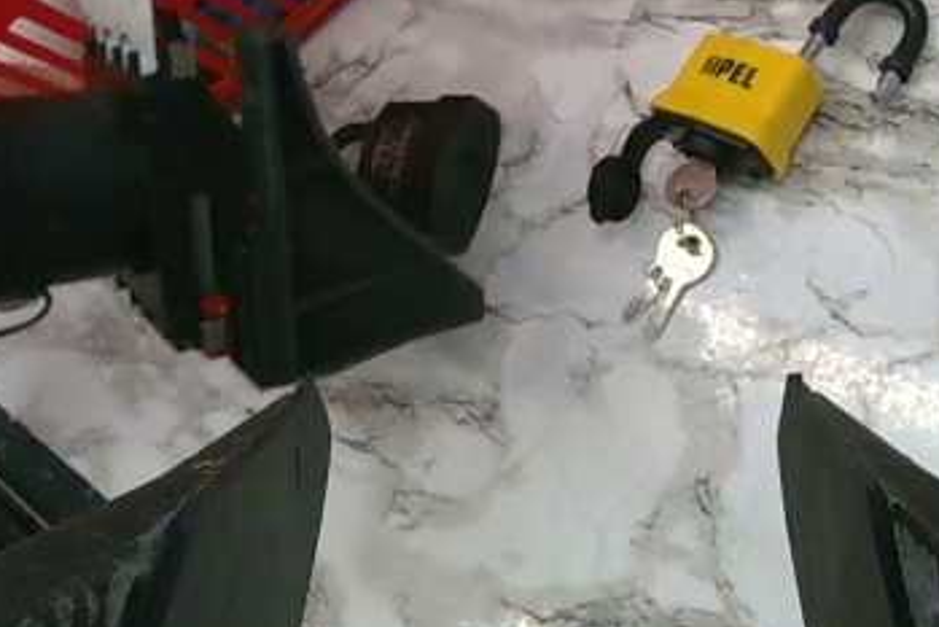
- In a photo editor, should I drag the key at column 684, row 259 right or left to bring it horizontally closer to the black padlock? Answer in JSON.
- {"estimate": "left"}
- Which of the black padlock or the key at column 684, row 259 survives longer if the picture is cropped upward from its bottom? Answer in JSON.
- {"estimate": "the black padlock"}
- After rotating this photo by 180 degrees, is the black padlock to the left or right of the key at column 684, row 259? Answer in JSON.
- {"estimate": "right"}
